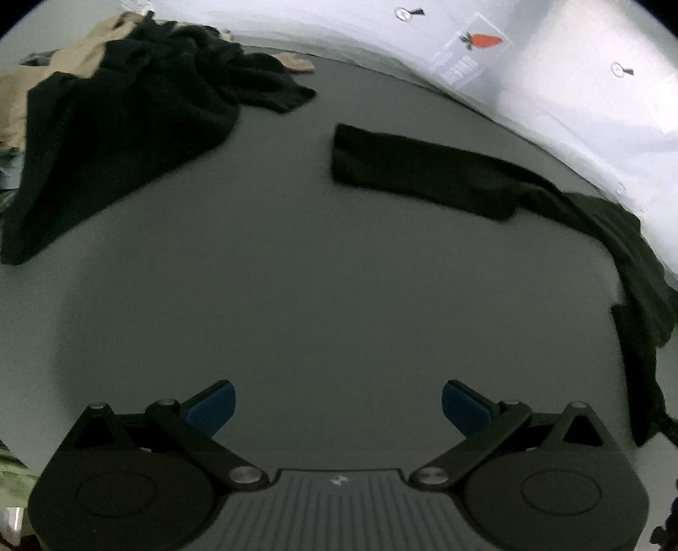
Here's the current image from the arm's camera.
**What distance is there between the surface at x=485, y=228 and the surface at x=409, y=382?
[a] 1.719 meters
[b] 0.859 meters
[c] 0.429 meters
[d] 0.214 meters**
[d] 0.214 meters

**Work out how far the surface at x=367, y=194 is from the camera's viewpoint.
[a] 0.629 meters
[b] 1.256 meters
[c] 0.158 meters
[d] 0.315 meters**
[d] 0.315 meters

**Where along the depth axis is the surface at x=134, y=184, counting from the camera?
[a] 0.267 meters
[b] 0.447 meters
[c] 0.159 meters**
[a] 0.267 meters

